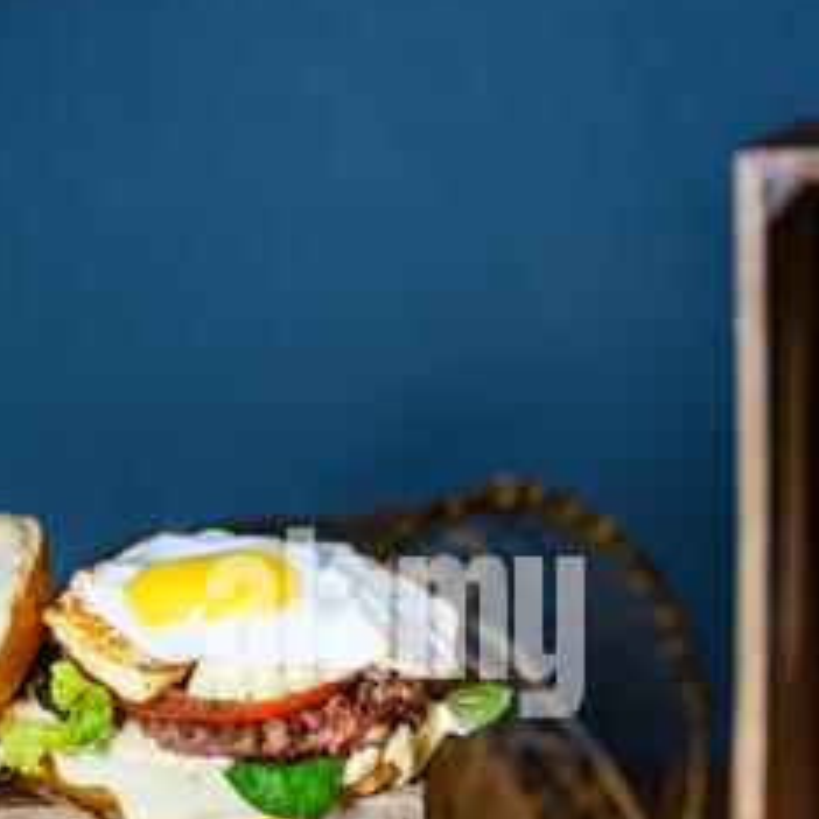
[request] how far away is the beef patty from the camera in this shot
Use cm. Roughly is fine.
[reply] 86 centimeters
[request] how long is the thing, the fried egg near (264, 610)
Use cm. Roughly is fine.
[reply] 11 centimeters
